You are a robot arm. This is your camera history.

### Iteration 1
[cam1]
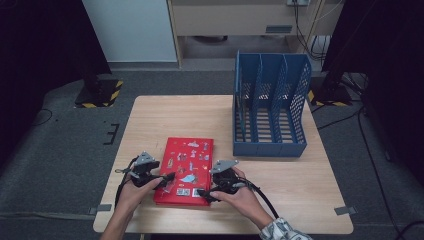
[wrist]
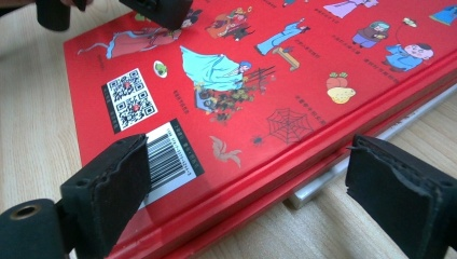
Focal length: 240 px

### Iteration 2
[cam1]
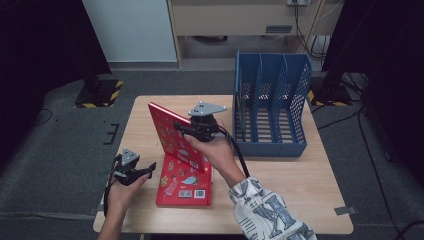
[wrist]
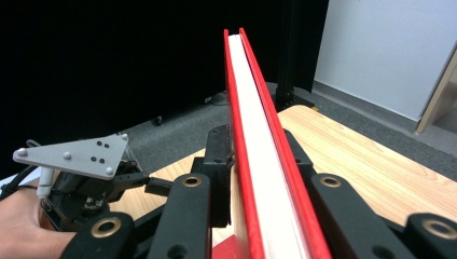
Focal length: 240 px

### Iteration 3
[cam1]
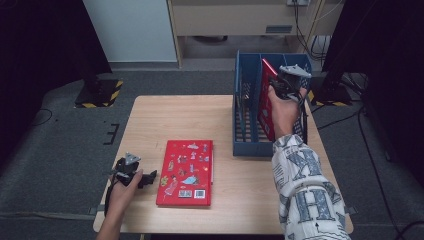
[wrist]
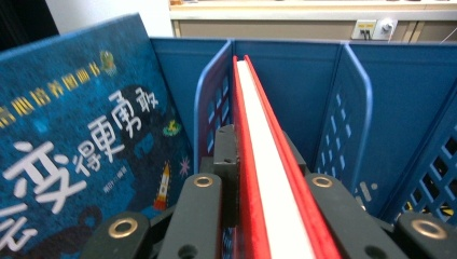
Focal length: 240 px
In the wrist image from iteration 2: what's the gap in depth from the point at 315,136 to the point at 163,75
89.2 centimeters

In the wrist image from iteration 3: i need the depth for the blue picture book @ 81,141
13.7 centimeters

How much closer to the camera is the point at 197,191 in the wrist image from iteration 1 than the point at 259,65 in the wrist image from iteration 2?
155.4 centimeters

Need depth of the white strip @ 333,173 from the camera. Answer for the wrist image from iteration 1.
11.2 centimeters

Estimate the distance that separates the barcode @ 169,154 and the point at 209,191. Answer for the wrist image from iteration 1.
2.6 centimeters

